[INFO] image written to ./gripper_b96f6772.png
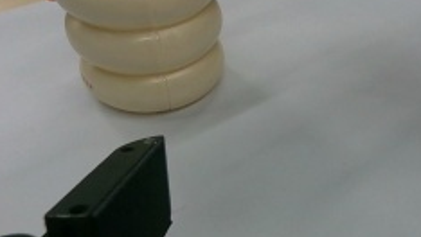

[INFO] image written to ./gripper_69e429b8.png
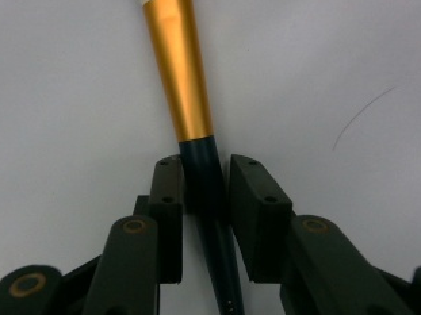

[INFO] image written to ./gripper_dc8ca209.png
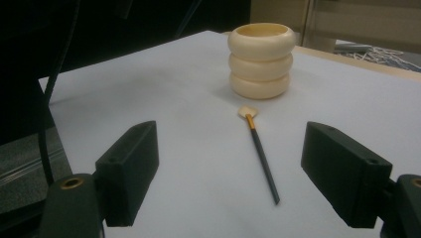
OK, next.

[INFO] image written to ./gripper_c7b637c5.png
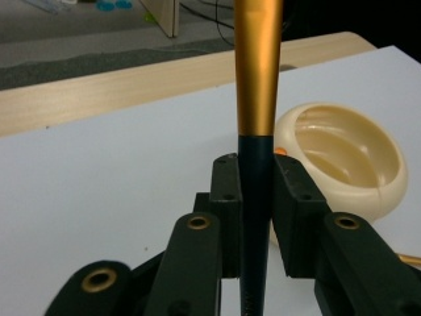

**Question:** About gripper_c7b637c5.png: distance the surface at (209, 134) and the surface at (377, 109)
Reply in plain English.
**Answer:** The segment joining the surface at (209, 134) and the surface at (377, 109) has a length of 252 millimeters.

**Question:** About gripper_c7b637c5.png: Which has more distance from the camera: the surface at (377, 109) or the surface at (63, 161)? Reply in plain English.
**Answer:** Of the surface at (63, 161) and the surface at (377, 109), the one farther from the camera is the surface at (377, 109).

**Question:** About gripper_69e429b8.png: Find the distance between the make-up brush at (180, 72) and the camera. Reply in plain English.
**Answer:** The make-up brush at (180, 72) lies at roughly 83 millimeters from the camera.

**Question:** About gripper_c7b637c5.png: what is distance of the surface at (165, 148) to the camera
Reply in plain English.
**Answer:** Along the camera's viewing axis, the surface at (165, 148) is 301 millimeters out.

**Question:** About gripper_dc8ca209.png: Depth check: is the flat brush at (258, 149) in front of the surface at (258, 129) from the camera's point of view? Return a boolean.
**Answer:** True

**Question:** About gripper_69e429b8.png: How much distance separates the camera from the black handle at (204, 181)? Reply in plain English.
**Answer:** The camera sees the black handle at (204, 181) at a depth of 90 millimeters.

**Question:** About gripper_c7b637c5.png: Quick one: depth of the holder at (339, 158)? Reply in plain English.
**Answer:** The holder at (339, 158) is at a depth of 236 millimeters.

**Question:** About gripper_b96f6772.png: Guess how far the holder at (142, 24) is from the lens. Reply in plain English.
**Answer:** The estimated depth of the holder at (142, 24) from the camera is 235 millimeters.

